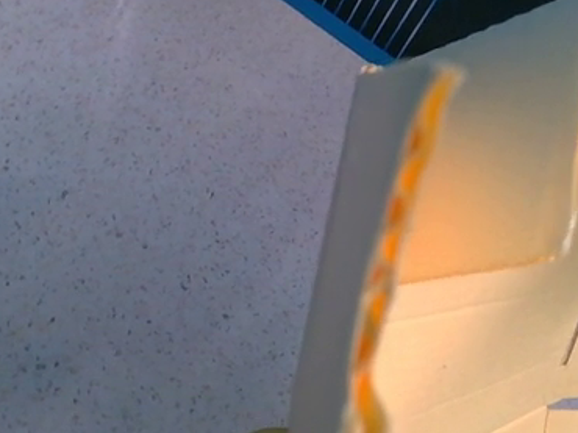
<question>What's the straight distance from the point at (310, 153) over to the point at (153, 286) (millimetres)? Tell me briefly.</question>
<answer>Around 205 millimetres, point to point.</answer>
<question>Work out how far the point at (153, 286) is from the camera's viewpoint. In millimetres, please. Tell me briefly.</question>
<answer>About 367 millimetres from the camera.</answer>
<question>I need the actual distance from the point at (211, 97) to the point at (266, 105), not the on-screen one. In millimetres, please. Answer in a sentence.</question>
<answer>They're about 51 millimetres apart.</answer>
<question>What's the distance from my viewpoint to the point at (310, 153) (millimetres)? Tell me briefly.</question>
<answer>About 519 millimetres from the camera.</answer>
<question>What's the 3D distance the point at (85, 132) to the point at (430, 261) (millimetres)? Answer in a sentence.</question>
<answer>I get 394 millimetres.</answer>
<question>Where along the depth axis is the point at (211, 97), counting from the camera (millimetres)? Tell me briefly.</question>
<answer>Looks like 515 millimetres.</answer>
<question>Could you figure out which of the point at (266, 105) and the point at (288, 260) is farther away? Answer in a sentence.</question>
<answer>It's the point at (266, 105).</answer>
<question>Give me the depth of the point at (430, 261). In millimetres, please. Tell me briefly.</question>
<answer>75 millimetres, roughly.</answer>
